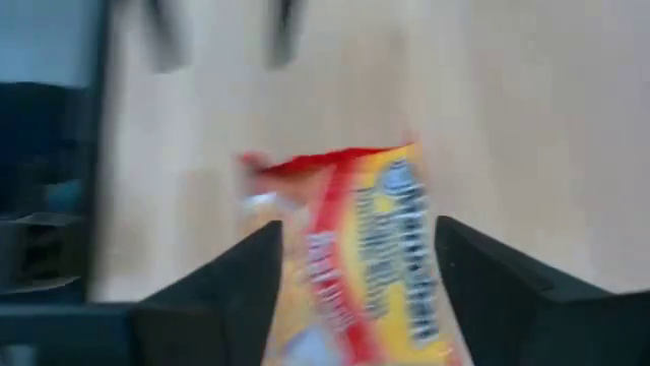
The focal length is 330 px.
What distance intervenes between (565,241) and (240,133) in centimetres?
21.8

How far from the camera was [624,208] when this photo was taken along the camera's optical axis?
0.19 meters

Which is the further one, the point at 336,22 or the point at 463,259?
the point at 336,22

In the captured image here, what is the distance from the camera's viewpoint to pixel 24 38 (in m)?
0.28

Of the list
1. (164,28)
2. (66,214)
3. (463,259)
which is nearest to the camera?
(463,259)

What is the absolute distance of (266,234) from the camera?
94mm

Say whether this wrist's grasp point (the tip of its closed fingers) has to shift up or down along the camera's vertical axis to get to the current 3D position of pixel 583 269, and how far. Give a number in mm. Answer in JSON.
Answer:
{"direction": "down", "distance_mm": 31}

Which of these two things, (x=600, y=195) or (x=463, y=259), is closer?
(x=463, y=259)

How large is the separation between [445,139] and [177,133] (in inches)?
7.50

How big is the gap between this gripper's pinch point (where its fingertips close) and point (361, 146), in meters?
0.12

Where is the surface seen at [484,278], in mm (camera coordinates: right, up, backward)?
(39, -23, -80)

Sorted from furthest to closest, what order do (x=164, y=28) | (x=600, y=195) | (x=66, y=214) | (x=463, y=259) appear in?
(x=164, y=28) → (x=66, y=214) → (x=600, y=195) → (x=463, y=259)

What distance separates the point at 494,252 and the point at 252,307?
59mm

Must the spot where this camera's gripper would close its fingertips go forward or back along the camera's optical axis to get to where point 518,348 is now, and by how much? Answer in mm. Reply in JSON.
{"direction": "back", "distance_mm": 40}

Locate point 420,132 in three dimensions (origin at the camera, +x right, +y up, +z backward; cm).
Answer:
(6.4, 3.4, -21.7)

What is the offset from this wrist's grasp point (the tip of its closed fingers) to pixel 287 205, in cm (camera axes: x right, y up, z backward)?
(-3.5, 0.4, -11.1)

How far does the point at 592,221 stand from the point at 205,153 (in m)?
0.25

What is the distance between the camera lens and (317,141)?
226 mm

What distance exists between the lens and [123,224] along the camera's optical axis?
237 mm

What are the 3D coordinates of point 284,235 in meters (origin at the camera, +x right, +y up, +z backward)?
(-0.026, -0.034, -0.217)

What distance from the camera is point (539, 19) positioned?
22.0cm

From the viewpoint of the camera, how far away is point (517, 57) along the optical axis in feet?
0.71

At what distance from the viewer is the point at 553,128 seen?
20.5 cm

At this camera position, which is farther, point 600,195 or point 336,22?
point 336,22

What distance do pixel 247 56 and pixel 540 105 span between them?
0.674 ft

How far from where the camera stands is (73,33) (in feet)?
0.91

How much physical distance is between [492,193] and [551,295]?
0.512ft
